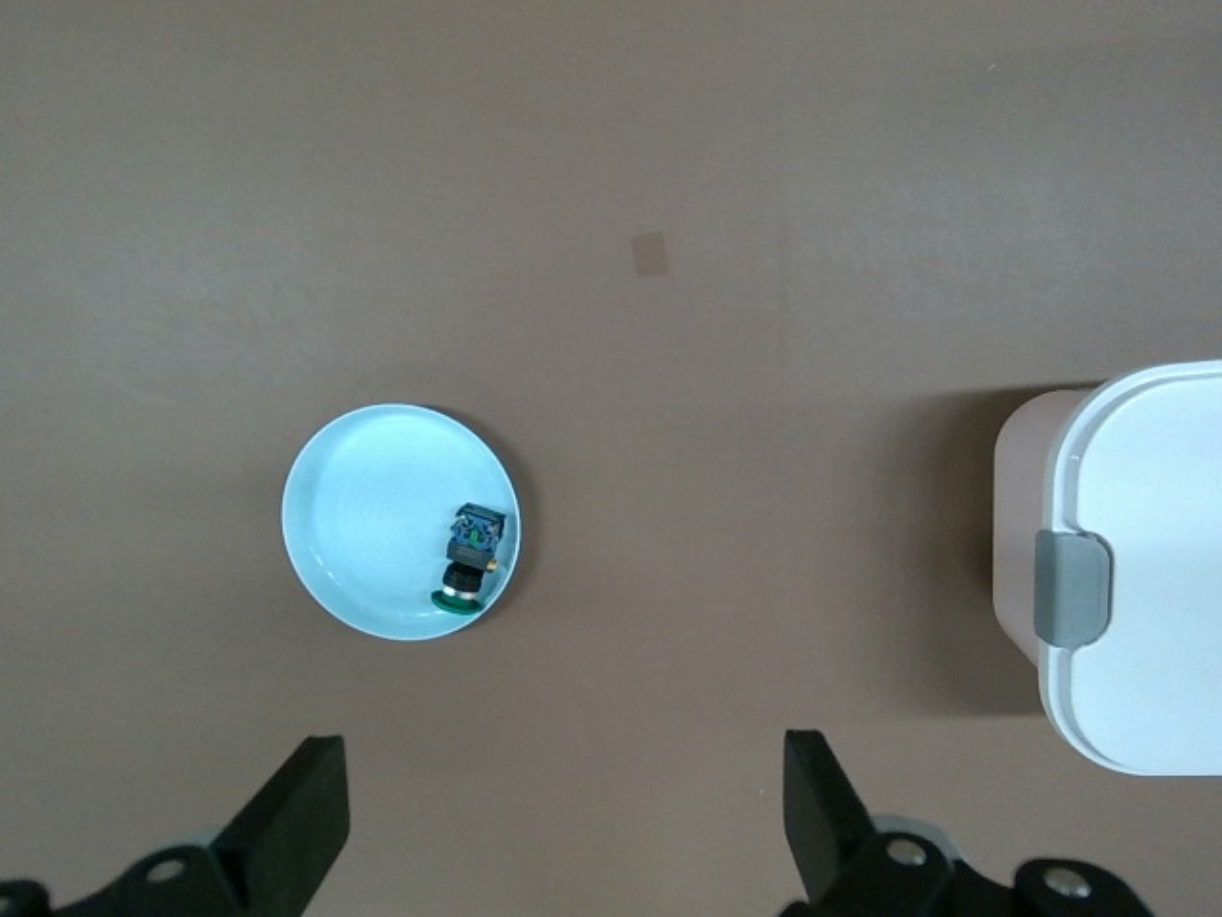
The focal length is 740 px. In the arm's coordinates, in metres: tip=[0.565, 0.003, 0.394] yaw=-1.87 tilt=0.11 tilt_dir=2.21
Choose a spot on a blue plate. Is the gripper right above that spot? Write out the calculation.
Blue plate: at (379, 482)
Spot straight below the gripper: (637, 455)
Error right in the picture ≈ -0.200 m
Error up in the picture ≈ -0.019 m
Picture right, in the arm's axes = (cos(yaw), sin(yaw)) = (cos(-1.87), sin(-1.87)) = (-0.295, -0.956)
Picture up, in the arm's axes = (-sin(yaw), cos(yaw)) = (0.956, -0.295)
Move = error right · picture right + error up · picture up = -0.200 · (-0.295, -0.956) + (-0.019) · (0.956, -0.295) = (0.041, 0.197) m
Target = tip + move = (0.565, 0.003) + (0.041, 0.197) = (0.606, 0.200) m
Length of the move = √(0.041² + 0.197²) = 0.201 m
Lined up (within 0.02 m)? 0.201 ≥ 0.02, so no
